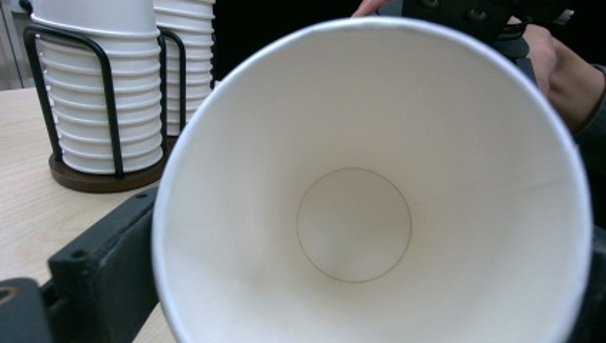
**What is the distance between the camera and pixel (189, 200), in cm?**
7.0

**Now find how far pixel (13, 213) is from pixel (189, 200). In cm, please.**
26.0

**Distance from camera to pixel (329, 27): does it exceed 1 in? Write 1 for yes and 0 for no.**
1

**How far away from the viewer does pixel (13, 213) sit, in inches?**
9.3

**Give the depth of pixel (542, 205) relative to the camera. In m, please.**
0.060

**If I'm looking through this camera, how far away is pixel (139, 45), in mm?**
247

